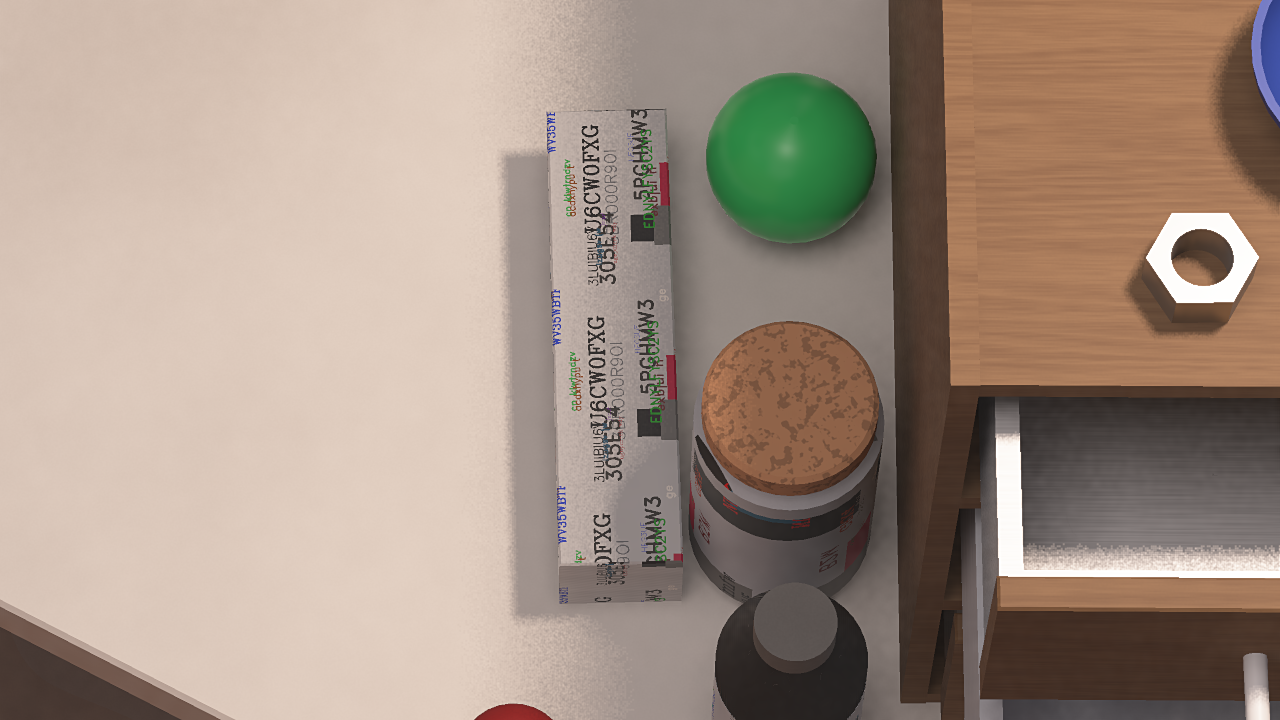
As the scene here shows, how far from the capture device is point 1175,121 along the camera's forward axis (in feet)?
5.948

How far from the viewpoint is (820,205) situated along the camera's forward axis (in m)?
2.087

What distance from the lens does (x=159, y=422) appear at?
6.897 feet

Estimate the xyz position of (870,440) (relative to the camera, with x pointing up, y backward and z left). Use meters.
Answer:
(-0.029, -1.965, -0.084)

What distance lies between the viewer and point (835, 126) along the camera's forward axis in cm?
208.5

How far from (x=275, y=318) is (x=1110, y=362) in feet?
1.486

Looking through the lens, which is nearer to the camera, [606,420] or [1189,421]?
[1189,421]

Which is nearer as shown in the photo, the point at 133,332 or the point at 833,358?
the point at 833,358

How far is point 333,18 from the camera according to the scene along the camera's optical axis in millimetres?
2172

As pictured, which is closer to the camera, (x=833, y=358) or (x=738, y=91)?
(x=833, y=358)

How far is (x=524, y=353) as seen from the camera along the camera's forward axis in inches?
83.27

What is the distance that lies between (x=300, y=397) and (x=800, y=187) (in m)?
0.211

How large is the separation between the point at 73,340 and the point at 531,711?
24.7cm

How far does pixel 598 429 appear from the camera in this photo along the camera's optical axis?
6.750 ft

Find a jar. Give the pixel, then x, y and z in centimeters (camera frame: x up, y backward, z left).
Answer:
(784,461), at (-3.7, -195.7, -5.2)

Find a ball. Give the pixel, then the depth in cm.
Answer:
(791, 157), 207.9 cm

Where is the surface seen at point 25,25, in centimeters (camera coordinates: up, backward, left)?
(13.4, -216.9, 24.6)

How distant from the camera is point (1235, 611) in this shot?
69.20 inches

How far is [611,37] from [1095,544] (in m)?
0.403
